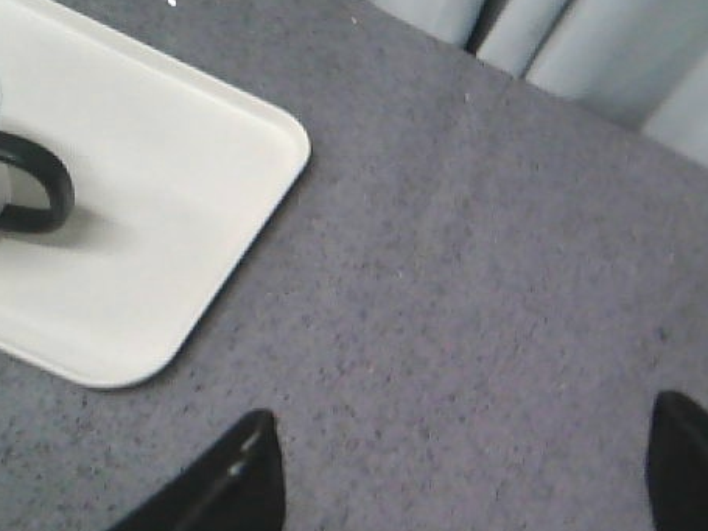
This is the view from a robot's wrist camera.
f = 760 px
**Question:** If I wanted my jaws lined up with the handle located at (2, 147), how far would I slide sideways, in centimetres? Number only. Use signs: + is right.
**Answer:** -21.0

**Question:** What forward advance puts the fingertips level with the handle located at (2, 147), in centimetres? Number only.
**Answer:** 24.1

